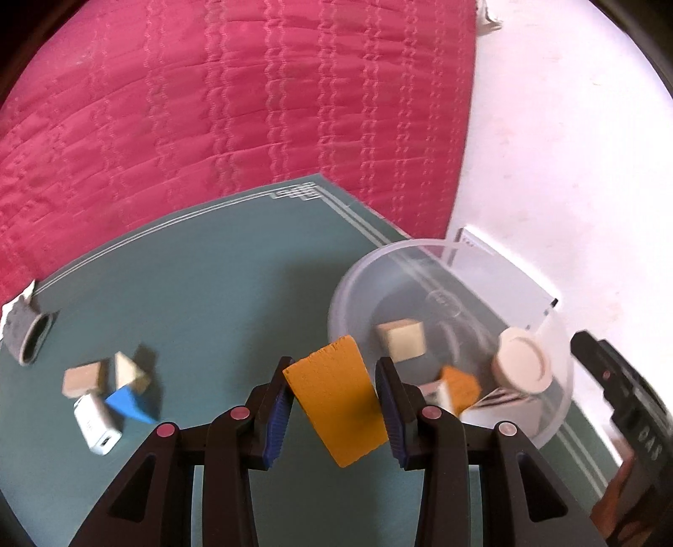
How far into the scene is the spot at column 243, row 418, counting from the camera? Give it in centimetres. 7.3 centimetres
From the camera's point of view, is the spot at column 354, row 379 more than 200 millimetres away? no
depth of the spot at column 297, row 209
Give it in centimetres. 37.3 centimetres
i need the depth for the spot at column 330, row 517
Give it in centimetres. 11.7 centimetres
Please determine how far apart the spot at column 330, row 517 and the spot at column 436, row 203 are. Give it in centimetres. 79.8 centimetres
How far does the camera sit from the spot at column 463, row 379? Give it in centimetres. 16.3 centimetres
